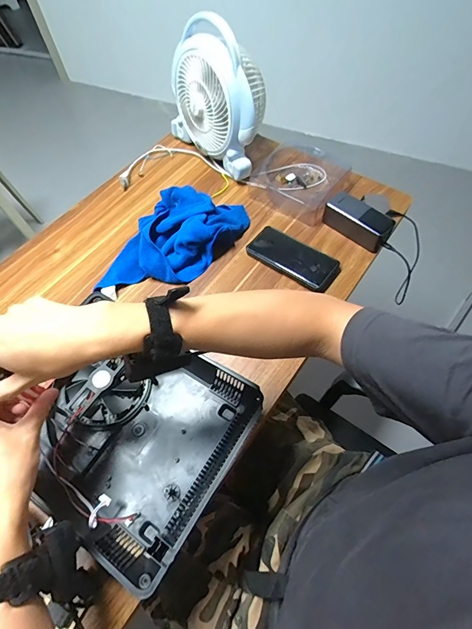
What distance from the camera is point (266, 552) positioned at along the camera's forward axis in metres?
0.574

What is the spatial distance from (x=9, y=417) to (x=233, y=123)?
2.121 feet

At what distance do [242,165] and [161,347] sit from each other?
570mm

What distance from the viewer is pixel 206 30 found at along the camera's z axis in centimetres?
66.6

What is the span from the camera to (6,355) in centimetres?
31.7

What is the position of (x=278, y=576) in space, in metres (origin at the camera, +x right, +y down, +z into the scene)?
(0.063, 0.389, 0.526)

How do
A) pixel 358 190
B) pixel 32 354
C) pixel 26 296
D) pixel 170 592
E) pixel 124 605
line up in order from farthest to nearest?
pixel 358 190, pixel 26 296, pixel 170 592, pixel 124 605, pixel 32 354

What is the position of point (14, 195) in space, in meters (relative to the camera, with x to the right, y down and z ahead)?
(-1.007, -0.541, 1.613)

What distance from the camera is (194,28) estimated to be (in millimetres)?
694

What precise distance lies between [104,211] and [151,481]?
0.565 m

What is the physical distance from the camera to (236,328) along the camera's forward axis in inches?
13.84

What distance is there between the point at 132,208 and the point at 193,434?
0.513 meters

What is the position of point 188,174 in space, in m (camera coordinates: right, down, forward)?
(-0.111, -0.324, 0.821)

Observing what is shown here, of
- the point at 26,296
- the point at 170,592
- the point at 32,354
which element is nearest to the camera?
the point at 32,354

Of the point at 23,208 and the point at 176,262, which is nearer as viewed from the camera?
the point at 176,262

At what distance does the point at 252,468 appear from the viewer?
2.247ft

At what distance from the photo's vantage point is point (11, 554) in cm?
31.5

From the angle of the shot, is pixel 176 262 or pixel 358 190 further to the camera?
pixel 358 190

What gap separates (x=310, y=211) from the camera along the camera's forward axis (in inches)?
28.56

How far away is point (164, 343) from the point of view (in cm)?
33.4

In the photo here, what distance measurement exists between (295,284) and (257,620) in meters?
0.527

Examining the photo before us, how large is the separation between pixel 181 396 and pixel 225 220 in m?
0.347

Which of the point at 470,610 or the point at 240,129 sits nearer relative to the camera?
the point at 470,610
